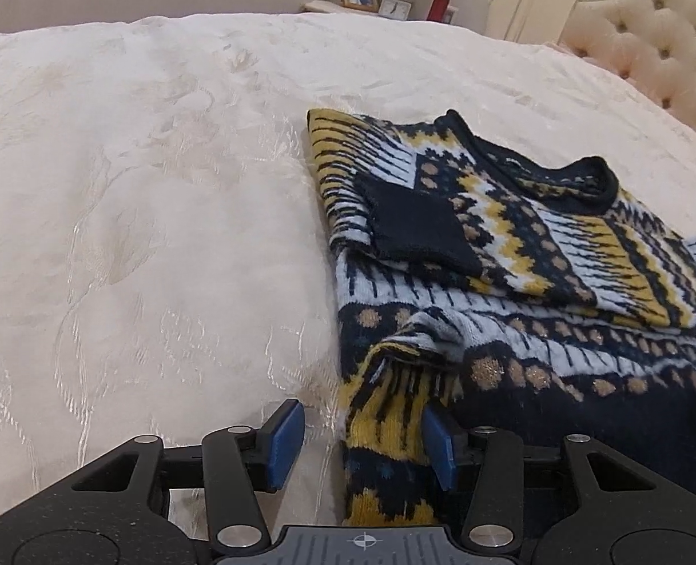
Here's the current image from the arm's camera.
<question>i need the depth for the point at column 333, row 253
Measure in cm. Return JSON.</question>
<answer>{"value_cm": 20.8}</answer>
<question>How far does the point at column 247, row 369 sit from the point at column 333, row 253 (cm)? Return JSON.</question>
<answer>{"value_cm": 7.8}</answer>
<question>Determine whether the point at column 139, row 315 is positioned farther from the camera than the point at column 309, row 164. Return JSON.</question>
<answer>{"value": false}</answer>
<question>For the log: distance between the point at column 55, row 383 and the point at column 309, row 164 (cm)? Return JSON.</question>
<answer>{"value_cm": 18.7}</answer>
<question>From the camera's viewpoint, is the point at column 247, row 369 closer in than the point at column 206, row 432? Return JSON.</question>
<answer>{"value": false}</answer>
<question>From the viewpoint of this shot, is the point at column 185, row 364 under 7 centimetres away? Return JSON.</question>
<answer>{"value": false}</answer>
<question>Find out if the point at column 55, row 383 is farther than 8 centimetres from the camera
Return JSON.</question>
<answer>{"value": true}</answer>
